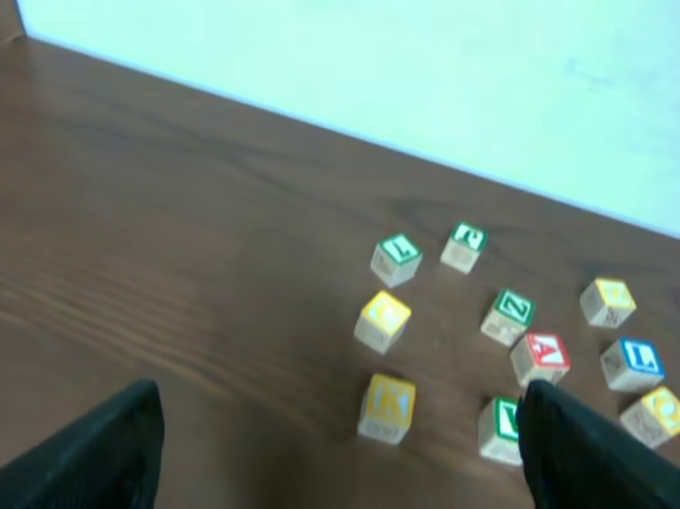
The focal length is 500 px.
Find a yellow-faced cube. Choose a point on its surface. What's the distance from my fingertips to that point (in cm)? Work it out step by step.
Where the fingertips would meet: pixel (332, 409), depth ≈ 9.5 cm
Yellow-faced cube: pixel (380, 326), depth ≈ 37.2 cm
Forward = object depth - fingertip depth = 37.2 - 9.5 = 27.7 cm
Right of the fingertips ≈ 3.3 cm
Down from the fingertips ≈ 3.6 cm
Distance = sqrt(forward^2 + right^2 + down^2) = sqrt(27.7^2 + 3.3^2 + 3.6^2) = 28.1 cm
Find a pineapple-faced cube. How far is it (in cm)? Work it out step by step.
Location: (506, 323)
Edge pixels: (496, 340), (521, 296)
Span in the image = sqrt((521 - 496)^2 + (340 - 296)^2) = 51 px
Physical span ≈ 4.2 cm
Distance from the camera = focal length * physical span / span in the image = 500 * 4.2 / 51 = 41.2 cm
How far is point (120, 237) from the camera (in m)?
0.425
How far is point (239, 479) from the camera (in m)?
0.307
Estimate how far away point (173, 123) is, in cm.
55.1
